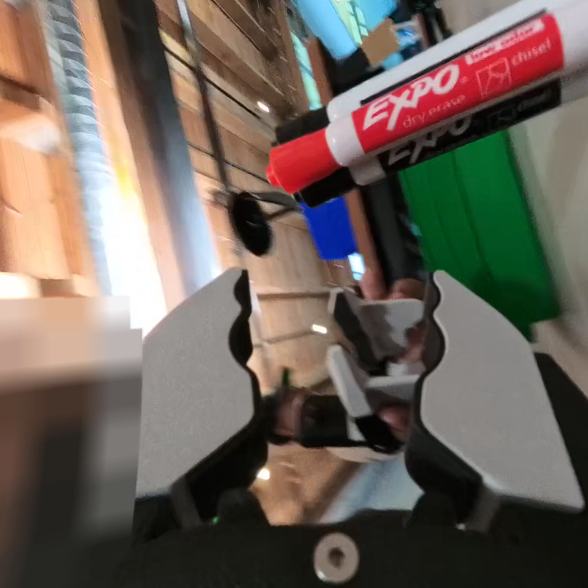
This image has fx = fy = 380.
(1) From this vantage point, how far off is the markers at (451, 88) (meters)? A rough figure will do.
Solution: about 0.1 meters
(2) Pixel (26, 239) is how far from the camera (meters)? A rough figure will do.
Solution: about 2.8 meters
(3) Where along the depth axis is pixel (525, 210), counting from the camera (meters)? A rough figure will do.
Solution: about 0.3 meters
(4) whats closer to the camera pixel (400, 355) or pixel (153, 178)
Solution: pixel (400, 355)
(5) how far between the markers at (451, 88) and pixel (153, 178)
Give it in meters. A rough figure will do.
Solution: about 3.2 meters
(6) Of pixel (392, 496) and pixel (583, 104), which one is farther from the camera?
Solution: pixel (392, 496)
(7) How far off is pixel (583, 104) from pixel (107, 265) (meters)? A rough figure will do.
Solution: about 2.5 meters
